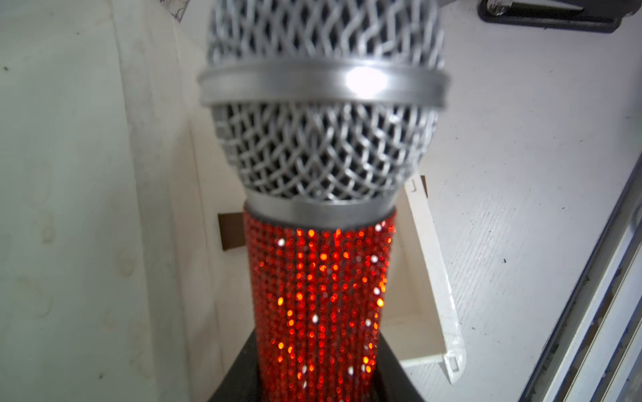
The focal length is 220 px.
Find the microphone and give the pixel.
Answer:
(319, 278)

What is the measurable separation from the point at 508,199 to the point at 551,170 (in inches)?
2.33

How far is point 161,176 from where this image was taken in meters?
0.100

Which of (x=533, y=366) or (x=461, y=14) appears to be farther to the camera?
(x=461, y=14)

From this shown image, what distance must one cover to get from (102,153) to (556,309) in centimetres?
44.5

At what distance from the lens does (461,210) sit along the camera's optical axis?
0.296 meters

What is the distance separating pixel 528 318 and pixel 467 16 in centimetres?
37.7

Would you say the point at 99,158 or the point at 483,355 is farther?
the point at 483,355

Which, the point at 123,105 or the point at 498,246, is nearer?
the point at 123,105

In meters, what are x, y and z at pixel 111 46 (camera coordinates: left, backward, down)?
(0.101, -0.110, -0.070)

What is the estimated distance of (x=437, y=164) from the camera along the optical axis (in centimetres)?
30.6

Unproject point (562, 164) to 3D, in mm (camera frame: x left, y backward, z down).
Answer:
(-302, -276, -38)

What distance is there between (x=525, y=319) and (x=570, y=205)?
0.140m

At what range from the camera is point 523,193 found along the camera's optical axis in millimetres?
283

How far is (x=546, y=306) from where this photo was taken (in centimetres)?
27.1

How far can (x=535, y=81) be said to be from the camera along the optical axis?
0.288 m

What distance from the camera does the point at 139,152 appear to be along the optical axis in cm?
10.2

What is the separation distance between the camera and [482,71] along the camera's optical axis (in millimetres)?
302
